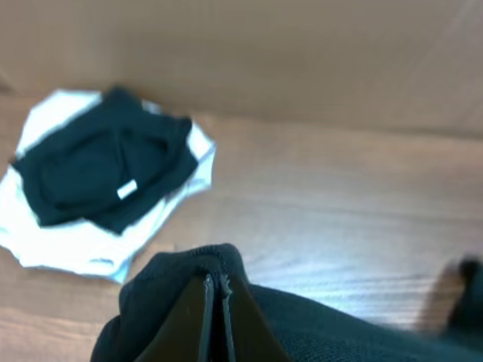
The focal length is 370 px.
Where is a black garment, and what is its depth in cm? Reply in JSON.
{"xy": [119, 144], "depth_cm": 50.3}
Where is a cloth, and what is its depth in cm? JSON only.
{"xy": [76, 248], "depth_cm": 48.0}
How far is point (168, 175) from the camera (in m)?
0.522
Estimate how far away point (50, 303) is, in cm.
51.7
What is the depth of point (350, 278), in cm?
53.7
